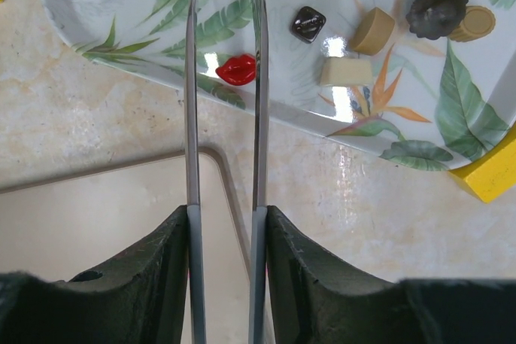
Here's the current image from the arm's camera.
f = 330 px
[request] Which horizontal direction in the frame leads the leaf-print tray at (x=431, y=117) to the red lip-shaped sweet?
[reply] left
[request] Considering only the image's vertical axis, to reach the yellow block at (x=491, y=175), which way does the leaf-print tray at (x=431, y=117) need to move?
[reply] down
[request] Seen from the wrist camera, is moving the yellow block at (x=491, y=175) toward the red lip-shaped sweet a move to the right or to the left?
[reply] left
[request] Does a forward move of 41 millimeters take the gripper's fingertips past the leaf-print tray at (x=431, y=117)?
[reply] no
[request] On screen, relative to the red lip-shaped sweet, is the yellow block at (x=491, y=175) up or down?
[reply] down
